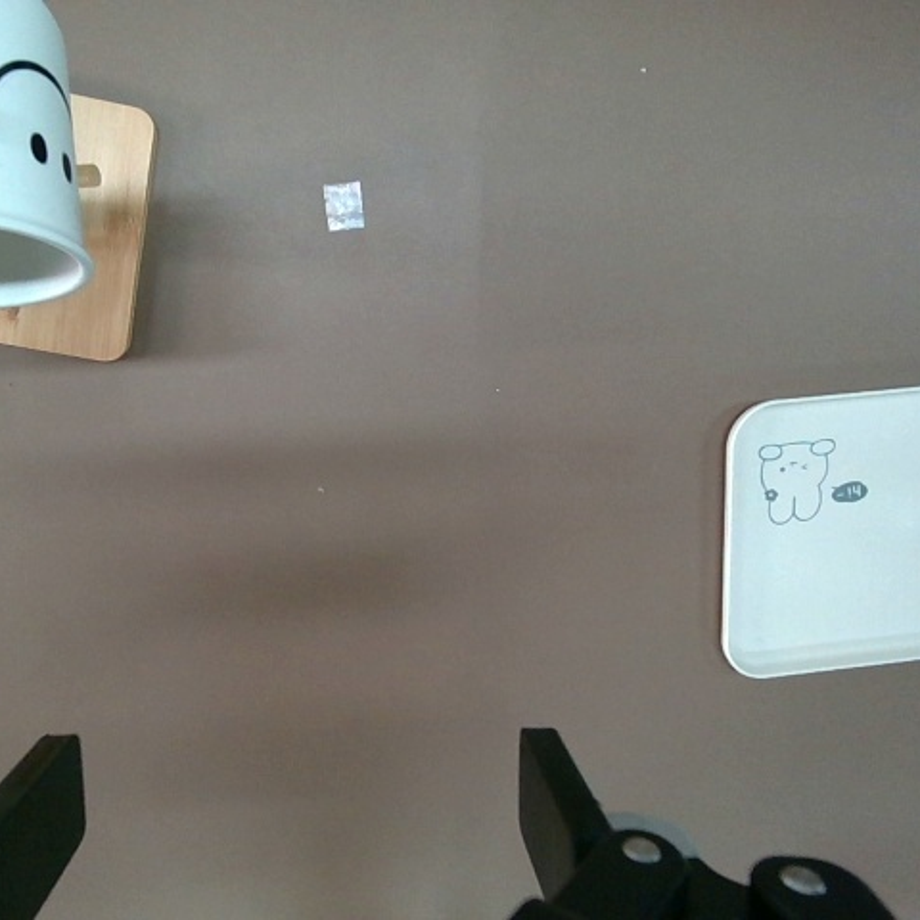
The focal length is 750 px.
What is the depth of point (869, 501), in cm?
55.8
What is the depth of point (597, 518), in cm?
54.6
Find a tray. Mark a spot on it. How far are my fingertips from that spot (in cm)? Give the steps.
Where the fingertips would meet: pixel (306, 749), depth ≈ 16.4 cm
Tray: pixel (842, 483), depth ≈ 55.4 cm
Forward = object depth − fingertip depth = 55.4 − 16.4 = 39.0 cm
Right of the fingertips ≈ 37.8 cm
Down from the fingertips ≈ -5.1 cm
Straight-line distance = √(forward² + right² + down²) = √(39.0² + 37.8² + (-5.1)²) = 54.6 cm
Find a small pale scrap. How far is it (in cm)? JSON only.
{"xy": [344, 200], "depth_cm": 48.8}
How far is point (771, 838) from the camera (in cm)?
61.4
